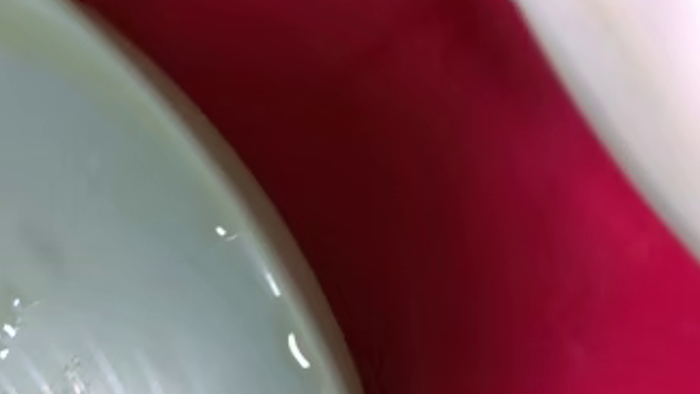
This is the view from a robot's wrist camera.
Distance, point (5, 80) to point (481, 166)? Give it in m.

Approximately 0.071 m.

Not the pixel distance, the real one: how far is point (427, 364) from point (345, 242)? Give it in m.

Approximately 0.020 m.

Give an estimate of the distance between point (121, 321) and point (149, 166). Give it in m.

Approximately 0.026 m.

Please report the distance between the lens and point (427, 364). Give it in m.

Approximately 0.094 m.

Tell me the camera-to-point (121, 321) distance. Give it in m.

Approximately 0.110 m.

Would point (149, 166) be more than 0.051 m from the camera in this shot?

Yes.

